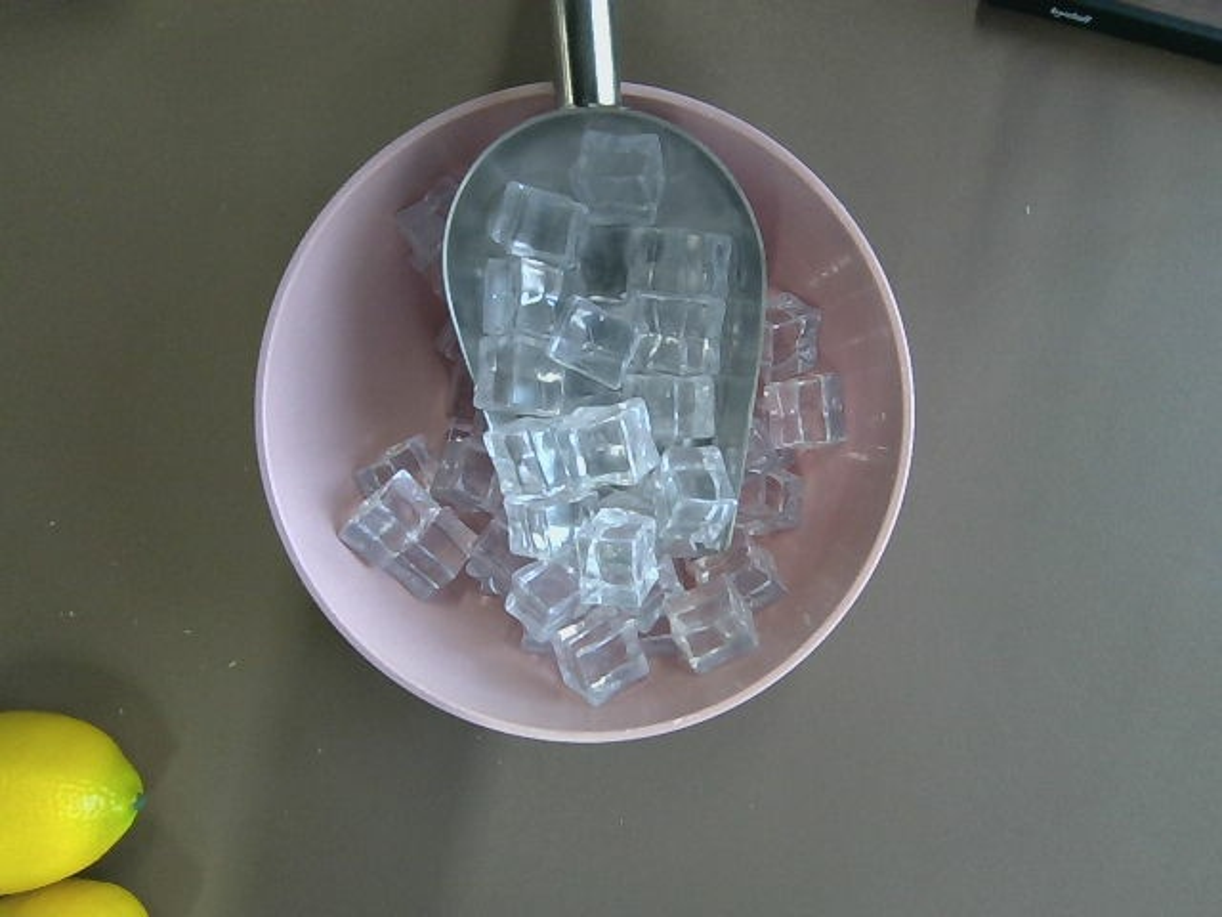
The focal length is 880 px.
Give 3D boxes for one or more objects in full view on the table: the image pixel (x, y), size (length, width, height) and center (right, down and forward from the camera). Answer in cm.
- pink bowl: [348, 369]; [19.9, 19.8, 9.3]; [-0.7, -1.5, 31.7] cm

